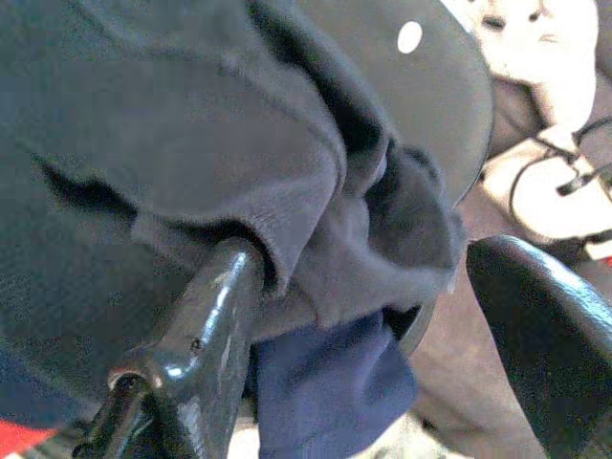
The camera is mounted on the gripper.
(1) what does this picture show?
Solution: a close-up of dark, crumpled fabric with shiny black gripper fingers reaching in around it.
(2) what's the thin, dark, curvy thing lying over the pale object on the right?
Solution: a black cord
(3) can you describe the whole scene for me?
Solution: dark cloth is bunched up in the middle and left of the view, with a navy blue piece poking out below it and a smooth dark rounded surface behind. glossy black gripper fingers come in from the bottom and the right. off to the upper right there are some pale items and a black cord on a brownish-grey surface.
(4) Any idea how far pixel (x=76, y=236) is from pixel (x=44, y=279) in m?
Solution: 0.014 m
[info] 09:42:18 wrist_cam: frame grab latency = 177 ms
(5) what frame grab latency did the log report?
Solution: the log reported a frame grab latency of 177 ms.
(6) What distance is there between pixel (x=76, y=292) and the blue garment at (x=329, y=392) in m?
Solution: 0.112 m
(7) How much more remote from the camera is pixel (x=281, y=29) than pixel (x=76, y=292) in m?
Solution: 0.029 m
